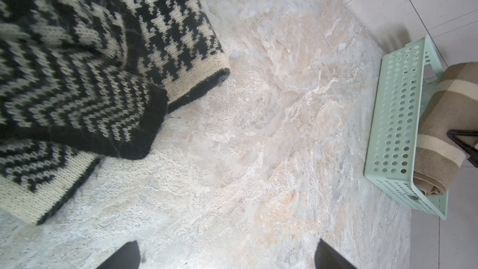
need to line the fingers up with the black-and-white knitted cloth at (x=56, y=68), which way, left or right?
left
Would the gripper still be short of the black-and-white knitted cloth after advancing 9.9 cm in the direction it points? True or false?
false
